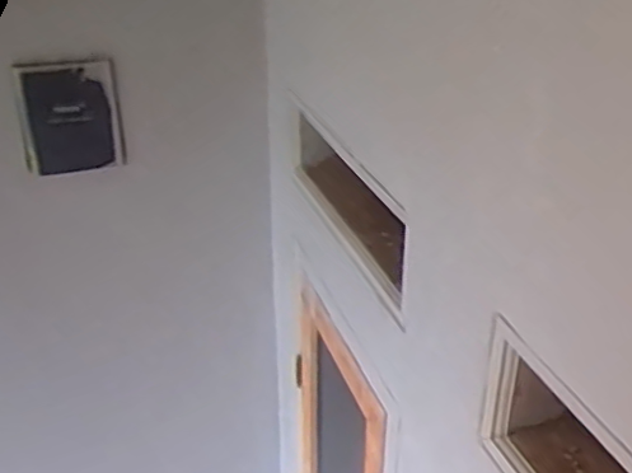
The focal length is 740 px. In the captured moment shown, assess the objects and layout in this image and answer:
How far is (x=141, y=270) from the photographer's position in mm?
1536

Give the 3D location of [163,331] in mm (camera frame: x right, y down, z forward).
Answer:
(-340, 211, 1659)

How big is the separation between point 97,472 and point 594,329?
145.9 centimetres

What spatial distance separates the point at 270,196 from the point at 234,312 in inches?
13.51

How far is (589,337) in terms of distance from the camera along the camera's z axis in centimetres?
73.6

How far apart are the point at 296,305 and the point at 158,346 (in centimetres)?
40.1

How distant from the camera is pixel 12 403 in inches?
67.35

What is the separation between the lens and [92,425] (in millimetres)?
1782

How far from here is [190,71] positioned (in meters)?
1.166

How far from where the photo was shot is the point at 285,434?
168.2 cm

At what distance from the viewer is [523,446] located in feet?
2.259

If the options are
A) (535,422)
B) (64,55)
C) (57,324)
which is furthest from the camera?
(57,324)

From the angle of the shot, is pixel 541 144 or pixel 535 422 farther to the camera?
pixel 535 422

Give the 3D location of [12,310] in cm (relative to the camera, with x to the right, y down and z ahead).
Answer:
(-63.3, 15.5, 155.8)

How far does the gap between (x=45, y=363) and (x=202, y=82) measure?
831 mm

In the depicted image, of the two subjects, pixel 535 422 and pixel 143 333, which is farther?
pixel 143 333

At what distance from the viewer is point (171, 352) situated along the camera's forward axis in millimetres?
1703

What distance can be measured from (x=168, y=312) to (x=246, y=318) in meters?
0.171

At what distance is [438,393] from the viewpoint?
904mm

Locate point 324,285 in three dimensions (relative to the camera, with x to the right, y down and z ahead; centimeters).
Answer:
(1.7, 9.2, 138.8)

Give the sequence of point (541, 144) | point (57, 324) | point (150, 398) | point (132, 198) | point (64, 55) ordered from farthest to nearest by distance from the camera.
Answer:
point (150, 398), point (57, 324), point (132, 198), point (64, 55), point (541, 144)

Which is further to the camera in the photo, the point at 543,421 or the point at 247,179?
the point at 247,179

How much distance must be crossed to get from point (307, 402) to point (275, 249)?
13.28 inches
